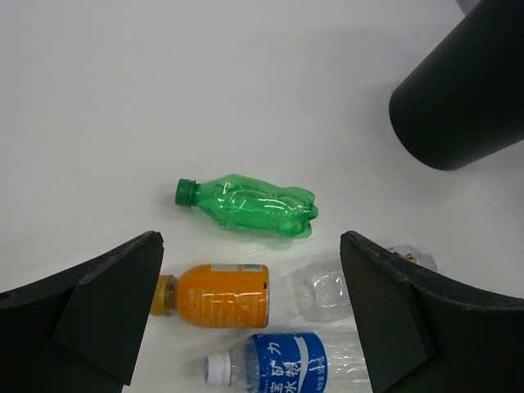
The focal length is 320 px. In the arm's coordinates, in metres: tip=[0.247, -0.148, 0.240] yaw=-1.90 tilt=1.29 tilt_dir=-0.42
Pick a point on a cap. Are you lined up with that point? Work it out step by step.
Cap: at (217, 364)
Going straight down, the gripper lands at: (207, 284)
Error right in the image ≈ 0.016 m
Error up in the image ≈ -0.071 m
Image right, in the arm's axes = (cos(yaw), sin(yaw)) = (cos(-1.90), sin(-1.90)) = (-0.323, -0.946)
Image up, in the arm's axes = (-sin(yaw), cos(yaw)) = (0.946, -0.323)
Move = error right × image right + error up × image up = 0.016 × (-0.323, -0.946) + (-0.071) × (0.946, -0.323) = (-0.072, 0.008) m
Goal = tip + move = (0.247, -0.148) + (-0.072, 0.008) = (0.175, -0.140) m
Length of the move = √((-0.072)² + 0.008²) = 0.072 m
Lined up (within 0.02 m)? 0.072 ≥ 0.02, so no
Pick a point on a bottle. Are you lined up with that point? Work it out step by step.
Bottle: at (241, 202)
Going straight down, the gripper lands at: (207, 284)
Error right in the image ≈ 0.034 m
Error up in the image ≈ 0.090 m
Image right, in the arm's axes = (cos(yaw), sin(yaw)) = (cos(-1.90), sin(-1.90)) = (-0.323, -0.946)
Image up, in the arm's axes = (-sin(yaw), cos(yaw)) = (0.946, -0.323)
Move = error right × image right + error up × image up = 0.034 × (-0.323, -0.946) + 0.090 × (0.946, -0.323) = (0.074, -0.061) m
Goal = tip + move = (0.247, -0.148) + (0.074, -0.061) = (0.321, -0.209) m
Length of the move = √(0.074² + (-0.061)²) = 0.096 m
Lined up (within 0.02 m)? 0.096 ≥ 0.02, so no
